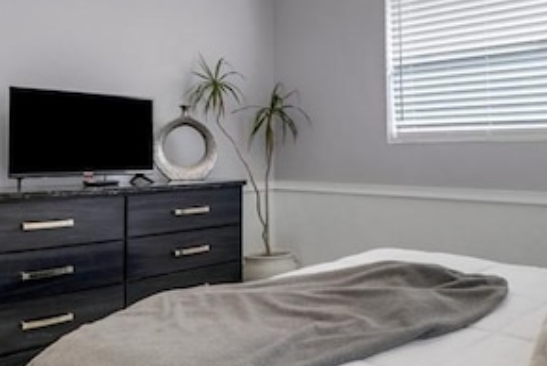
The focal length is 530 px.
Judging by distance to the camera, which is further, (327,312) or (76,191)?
(76,191)

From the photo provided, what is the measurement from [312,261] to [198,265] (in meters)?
1.07

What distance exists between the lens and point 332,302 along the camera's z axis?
5.30 ft

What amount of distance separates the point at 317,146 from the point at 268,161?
1.48 ft

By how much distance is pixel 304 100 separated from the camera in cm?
421

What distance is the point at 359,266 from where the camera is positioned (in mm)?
1983

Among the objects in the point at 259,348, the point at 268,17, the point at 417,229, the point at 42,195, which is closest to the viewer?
the point at 259,348

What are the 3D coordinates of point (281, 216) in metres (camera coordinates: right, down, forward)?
(0.10, 0.27, 4.46)

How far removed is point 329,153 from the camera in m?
4.06

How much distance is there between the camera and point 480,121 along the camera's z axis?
3154 mm

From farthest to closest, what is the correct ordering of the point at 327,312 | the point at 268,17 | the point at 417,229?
the point at 268,17 → the point at 417,229 → the point at 327,312

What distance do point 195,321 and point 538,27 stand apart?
2548 mm

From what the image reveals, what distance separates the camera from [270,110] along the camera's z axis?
4.18 metres

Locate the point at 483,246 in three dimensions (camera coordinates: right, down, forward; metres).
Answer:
(1.31, 0.40, 3.09)

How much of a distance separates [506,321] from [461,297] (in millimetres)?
197

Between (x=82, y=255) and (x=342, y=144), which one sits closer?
(x=82, y=255)

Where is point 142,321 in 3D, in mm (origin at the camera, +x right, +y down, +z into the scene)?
(-336, 377, 1556)

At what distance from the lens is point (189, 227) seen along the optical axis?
11.3 feet

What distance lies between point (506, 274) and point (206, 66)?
278cm

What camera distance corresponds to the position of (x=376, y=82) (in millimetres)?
3689

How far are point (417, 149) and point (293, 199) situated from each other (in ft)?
4.07

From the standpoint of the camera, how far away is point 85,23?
11.5 feet

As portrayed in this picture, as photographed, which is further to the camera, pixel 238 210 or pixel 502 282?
pixel 238 210
